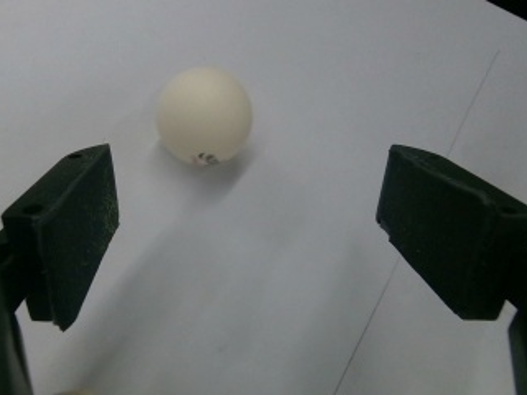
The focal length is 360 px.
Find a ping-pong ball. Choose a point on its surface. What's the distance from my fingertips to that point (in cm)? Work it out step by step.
Where the fingertips would meet: pixel (240, 181), depth ≈ 10.8 cm
Ping-pong ball: pixel (205, 107), depth ≈ 13.1 cm
Forward = object depth − fingertip depth = 13.1 − 10.8 = 2.3 cm
Right of the fingertips ≈ -1.2 cm
Down from the fingertips ≈ -2.8 cm
Total distance = √(forward² + right² + down²) = √(2.3² + (-1.2)² + (-2.8)²) = 3.8 cm
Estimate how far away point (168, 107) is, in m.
0.135
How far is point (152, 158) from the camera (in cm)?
15.9
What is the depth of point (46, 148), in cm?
15.2
